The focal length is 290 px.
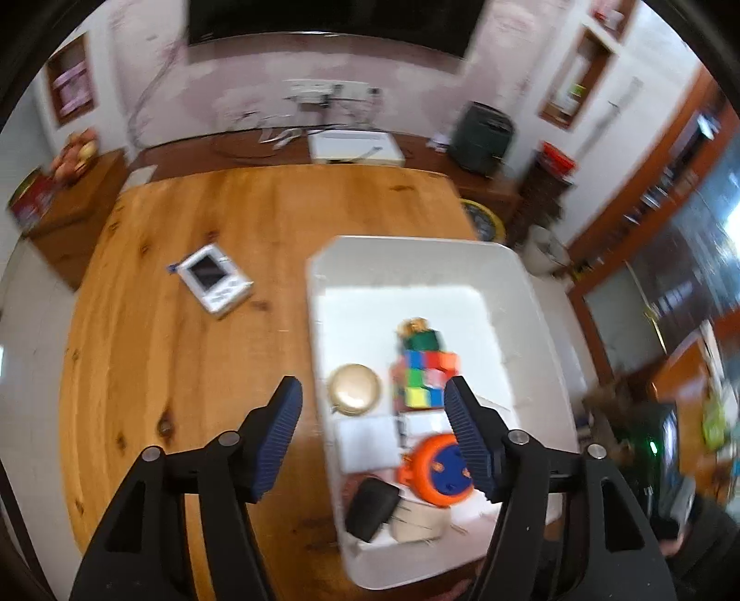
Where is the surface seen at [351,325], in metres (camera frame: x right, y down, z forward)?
(-0.022, 0.019, 0.327)

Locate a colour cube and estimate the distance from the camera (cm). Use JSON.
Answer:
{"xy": [426, 379], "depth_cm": 25.5}

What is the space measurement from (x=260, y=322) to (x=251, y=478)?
0.858 ft

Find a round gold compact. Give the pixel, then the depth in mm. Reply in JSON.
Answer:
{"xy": [356, 389], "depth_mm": 270}

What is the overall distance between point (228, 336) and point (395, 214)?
303 millimetres

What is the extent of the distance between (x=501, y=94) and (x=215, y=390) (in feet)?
5.04

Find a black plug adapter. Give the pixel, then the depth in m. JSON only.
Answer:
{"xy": [370, 509], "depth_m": 0.198}

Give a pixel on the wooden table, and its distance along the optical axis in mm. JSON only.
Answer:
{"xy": [176, 370], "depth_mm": 257}

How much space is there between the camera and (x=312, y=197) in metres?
0.42

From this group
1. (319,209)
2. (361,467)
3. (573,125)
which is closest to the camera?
(361,467)

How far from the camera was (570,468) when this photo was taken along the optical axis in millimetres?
62

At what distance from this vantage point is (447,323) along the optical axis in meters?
0.35

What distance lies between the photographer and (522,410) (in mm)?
295

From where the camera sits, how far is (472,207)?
1.10 meters

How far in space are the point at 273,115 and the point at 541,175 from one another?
121.2 centimetres

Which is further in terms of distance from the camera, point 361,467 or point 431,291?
point 431,291

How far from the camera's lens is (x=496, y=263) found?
336mm

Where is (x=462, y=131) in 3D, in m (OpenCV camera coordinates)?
(0.388, -0.750, 0.989)

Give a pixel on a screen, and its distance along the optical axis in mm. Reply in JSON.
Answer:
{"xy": [213, 280], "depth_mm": 290}

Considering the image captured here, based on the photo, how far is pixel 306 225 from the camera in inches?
15.19

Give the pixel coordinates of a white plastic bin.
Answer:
(318, 296)

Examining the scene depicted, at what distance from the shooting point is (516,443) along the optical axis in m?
0.07

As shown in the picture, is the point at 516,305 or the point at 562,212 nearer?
the point at 516,305
